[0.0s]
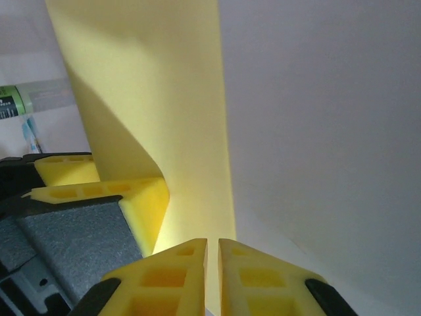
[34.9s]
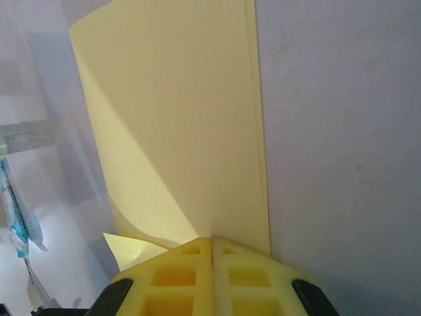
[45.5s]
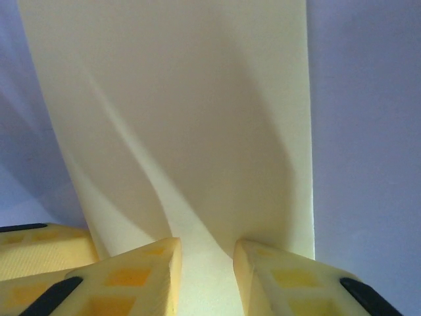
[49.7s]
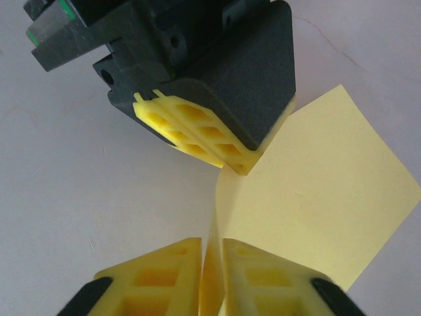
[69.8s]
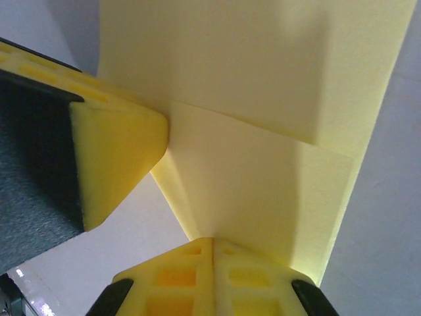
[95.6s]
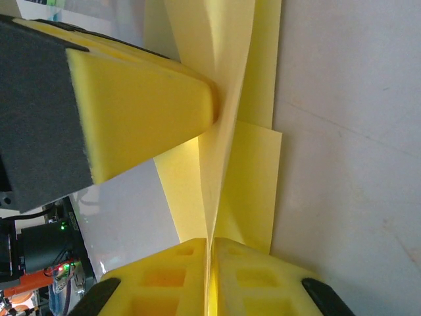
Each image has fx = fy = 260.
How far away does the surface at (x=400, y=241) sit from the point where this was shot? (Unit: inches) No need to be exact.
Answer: 2
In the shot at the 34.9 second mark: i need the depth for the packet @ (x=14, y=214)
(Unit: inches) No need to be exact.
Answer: 17
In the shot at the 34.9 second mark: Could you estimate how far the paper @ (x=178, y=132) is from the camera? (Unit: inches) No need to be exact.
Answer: 3
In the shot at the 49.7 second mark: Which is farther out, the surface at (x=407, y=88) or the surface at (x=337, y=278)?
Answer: surface at (x=407, y=88)
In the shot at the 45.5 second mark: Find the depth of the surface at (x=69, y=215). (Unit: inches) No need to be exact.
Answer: 6
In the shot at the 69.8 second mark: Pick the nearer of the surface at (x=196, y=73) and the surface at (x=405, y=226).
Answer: surface at (x=405, y=226)
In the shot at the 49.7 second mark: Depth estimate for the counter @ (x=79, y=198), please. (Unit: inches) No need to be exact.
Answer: 5
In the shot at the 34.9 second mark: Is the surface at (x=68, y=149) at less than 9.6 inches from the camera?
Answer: Yep
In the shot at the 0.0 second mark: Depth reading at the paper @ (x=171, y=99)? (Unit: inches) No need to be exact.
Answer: 5
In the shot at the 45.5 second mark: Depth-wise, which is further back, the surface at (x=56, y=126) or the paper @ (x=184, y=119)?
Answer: surface at (x=56, y=126)
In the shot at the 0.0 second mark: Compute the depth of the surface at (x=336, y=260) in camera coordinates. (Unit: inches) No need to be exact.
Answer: 3
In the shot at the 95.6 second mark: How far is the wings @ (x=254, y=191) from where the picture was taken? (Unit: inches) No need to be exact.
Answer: 3
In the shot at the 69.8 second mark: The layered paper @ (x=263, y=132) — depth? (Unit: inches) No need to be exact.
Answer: 3
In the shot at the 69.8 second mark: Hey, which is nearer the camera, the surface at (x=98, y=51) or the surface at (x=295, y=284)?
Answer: surface at (x=295, y=284)
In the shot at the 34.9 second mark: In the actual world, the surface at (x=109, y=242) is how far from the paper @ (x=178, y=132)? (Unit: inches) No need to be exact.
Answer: 4
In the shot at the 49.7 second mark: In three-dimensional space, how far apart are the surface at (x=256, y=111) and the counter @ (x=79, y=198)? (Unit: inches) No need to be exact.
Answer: 4
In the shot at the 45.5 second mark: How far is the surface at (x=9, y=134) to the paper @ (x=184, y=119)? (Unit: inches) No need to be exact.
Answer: 5
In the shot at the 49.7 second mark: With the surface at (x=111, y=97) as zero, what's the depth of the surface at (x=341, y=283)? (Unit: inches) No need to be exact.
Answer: 2
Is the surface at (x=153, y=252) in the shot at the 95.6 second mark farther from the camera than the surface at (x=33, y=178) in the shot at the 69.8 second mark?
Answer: Yep
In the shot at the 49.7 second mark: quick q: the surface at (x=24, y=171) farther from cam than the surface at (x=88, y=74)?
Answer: Nope
